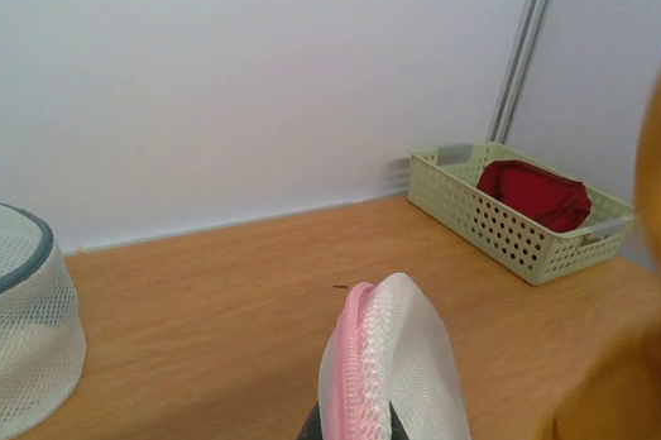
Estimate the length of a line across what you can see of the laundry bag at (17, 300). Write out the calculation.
Actual size ≈ 17.0 cm
Opposite edges: (17, 209), (17, 434)
Size in the image = 434 - 209 = 225 px
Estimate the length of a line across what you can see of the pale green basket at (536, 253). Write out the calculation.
Actual size ≈ 32.5 cm
Opposite edges: (411, 163), (609, 258)
Size in the image = √((609 - 411)² + (258 - 163)²) = 220 px
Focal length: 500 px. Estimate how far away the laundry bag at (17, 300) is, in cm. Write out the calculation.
Distance = focal length · actual size / size in the image = 500 · 17.0 / 225 = 37.8 cm
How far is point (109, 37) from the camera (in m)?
0.49
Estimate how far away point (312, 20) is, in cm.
61.5
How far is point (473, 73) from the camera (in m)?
0.83
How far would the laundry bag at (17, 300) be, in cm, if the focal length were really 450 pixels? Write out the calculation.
Distance = focal length · actual size / size in the image = 450 · 17.0 / 225 = 34.0 cm
